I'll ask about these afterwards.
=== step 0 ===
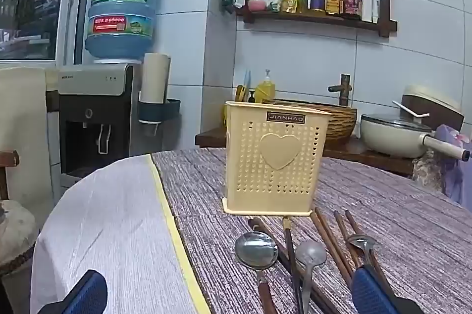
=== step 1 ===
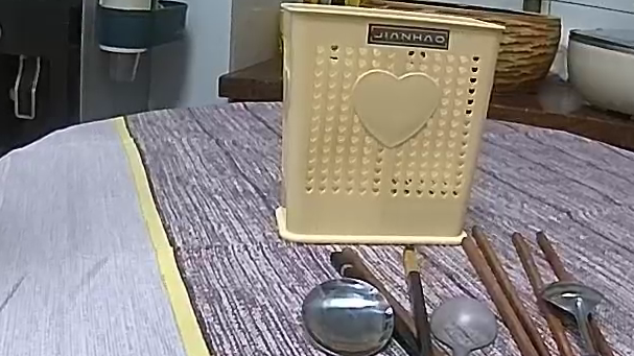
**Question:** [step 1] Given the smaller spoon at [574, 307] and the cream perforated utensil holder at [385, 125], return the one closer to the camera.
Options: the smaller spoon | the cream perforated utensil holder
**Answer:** the smaller spoon

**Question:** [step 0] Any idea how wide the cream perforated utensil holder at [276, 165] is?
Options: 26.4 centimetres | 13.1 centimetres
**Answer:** 13.1 centimetres

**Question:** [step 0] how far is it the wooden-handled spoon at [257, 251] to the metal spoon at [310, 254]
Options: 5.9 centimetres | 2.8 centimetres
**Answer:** 5.9 centimetres

